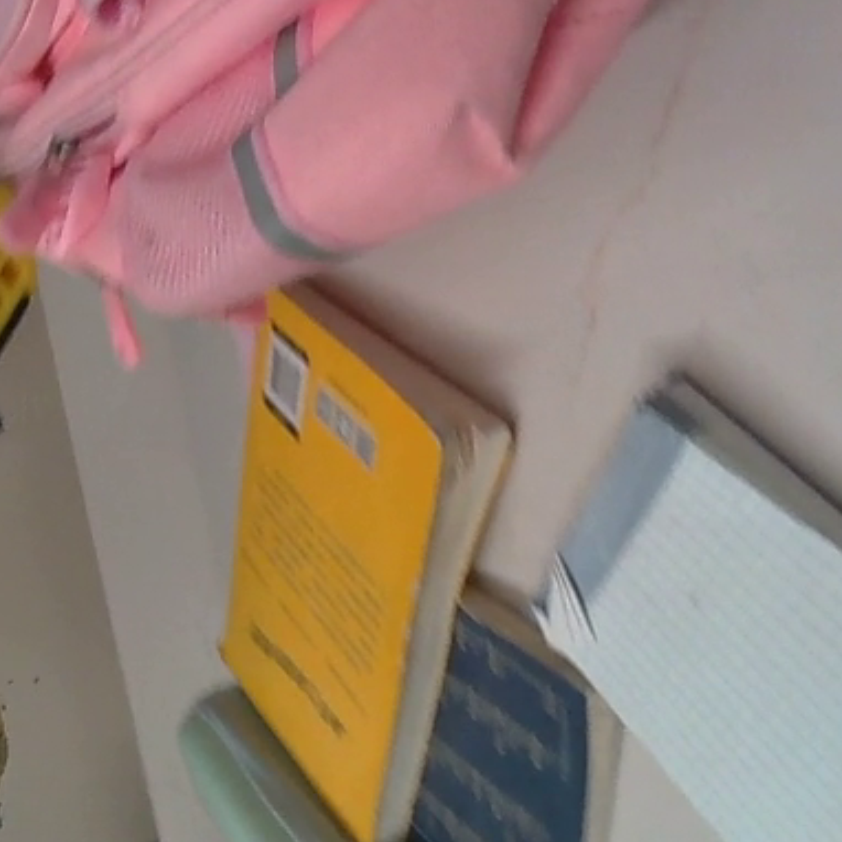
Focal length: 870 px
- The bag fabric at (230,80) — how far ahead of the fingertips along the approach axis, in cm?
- Approximately 18.1 cm.
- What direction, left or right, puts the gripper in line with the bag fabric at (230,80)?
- My answer: left.
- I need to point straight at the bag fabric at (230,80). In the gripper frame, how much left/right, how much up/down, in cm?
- Move the gripper 5.3 cm left and 4.6 cm up.
